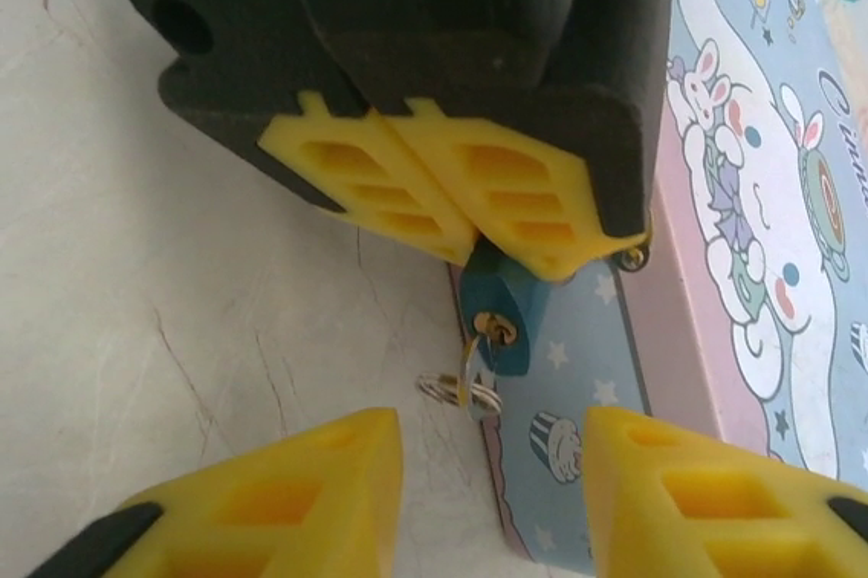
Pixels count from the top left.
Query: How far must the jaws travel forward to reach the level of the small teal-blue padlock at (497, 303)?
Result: 0.6 in
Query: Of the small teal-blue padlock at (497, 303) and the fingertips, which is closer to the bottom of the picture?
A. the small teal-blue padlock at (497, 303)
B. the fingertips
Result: B
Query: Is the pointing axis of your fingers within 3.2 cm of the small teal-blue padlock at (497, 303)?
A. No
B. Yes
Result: B
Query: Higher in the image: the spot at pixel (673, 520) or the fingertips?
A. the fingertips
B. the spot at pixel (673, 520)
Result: A
